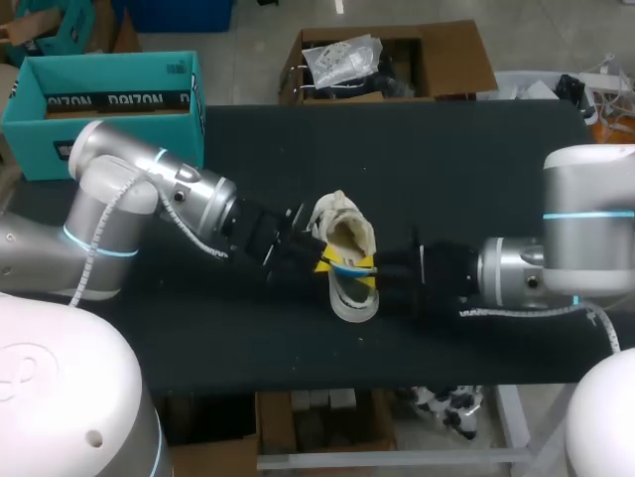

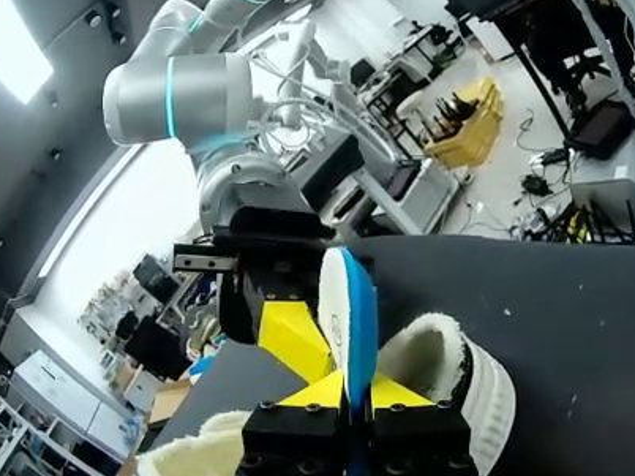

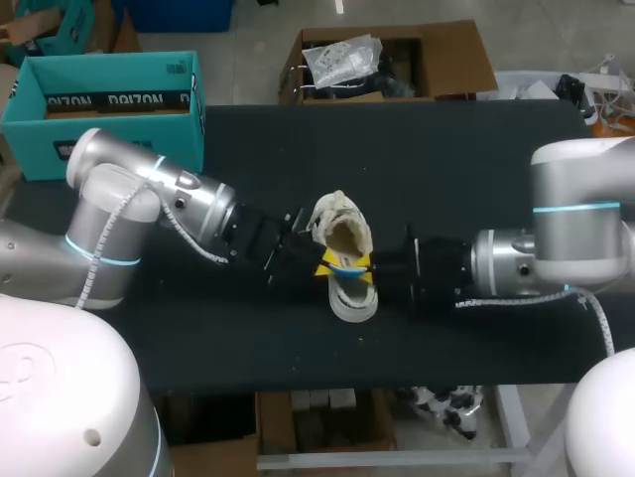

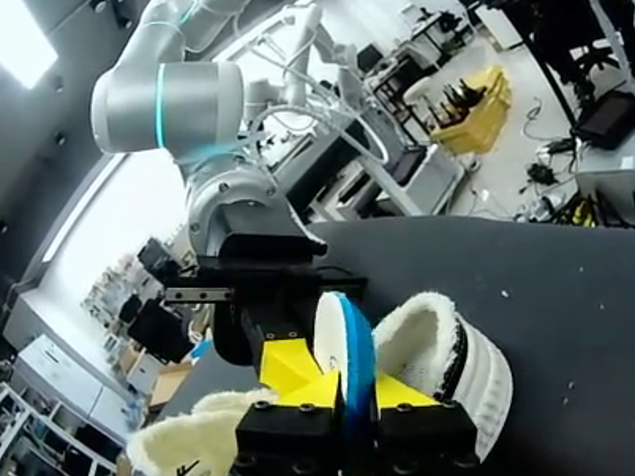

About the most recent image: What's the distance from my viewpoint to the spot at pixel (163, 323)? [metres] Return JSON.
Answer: {"result_m": 3.27}
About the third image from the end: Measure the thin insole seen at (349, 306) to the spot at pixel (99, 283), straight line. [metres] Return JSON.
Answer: {"result_m": 5.15}
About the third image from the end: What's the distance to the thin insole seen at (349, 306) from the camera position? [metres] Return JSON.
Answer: {"result_m": 0.10}
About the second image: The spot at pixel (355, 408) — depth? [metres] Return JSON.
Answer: {"result_m": 0.09}
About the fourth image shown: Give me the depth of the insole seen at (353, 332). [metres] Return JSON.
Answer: {"result_m": 0.10}
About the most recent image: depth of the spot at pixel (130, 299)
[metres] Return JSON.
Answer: {"result_m": 3.20}
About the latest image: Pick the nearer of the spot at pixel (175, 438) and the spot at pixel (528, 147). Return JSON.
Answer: {"result": "spot at pixel (175, 438)"}
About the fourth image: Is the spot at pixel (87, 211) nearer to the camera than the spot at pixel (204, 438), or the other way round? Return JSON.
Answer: {"result": "spot at pixel (204, 438)"}
